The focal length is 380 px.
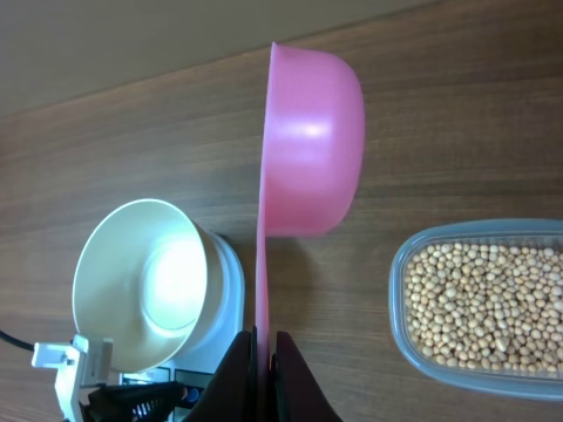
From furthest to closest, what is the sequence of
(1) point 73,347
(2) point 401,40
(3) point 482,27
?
(2) point 401,40 → (3) point 482,27 → (1) point 73,347

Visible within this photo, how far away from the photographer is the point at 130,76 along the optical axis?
1.978 feet

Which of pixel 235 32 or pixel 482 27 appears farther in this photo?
pixel 235 32

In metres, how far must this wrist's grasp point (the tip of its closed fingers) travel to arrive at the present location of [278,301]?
0.324

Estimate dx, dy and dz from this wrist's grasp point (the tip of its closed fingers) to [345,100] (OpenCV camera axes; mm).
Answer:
(22, -65, 11)

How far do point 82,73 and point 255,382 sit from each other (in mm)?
662

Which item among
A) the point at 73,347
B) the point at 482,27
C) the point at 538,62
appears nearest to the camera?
the point at 73,347

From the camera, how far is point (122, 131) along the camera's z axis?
587mm

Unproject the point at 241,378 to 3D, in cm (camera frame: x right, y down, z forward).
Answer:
(-0.7, 3.0, 6.8)

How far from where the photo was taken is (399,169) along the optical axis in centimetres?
40.7

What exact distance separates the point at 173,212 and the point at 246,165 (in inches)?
5.17

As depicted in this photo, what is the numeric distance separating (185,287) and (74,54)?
1.335ft

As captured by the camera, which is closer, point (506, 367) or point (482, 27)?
point (506, 367)

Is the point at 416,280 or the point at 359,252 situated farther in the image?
the point at 359,252

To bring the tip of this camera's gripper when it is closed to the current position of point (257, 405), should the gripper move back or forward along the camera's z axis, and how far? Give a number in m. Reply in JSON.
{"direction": "back", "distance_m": 0.019}

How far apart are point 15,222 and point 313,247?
20.89 inches

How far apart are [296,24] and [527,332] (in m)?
0.423

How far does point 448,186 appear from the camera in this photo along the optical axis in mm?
384

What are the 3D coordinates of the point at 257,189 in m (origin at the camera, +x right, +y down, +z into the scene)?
(-0.030, -0.027, 0.467)

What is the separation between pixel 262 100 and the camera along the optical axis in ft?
1.648

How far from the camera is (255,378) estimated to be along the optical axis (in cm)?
7.5

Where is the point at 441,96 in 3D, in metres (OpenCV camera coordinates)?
(0.171, -0.123, 0.414)

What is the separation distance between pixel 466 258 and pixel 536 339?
7.4 centimetres

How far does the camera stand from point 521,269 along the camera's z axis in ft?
0.994

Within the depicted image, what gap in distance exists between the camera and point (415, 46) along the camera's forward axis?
1.453 feet

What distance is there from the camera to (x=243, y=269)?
43.9cm

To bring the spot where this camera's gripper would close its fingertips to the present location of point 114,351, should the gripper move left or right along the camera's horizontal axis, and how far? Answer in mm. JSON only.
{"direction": "left", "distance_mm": 163}
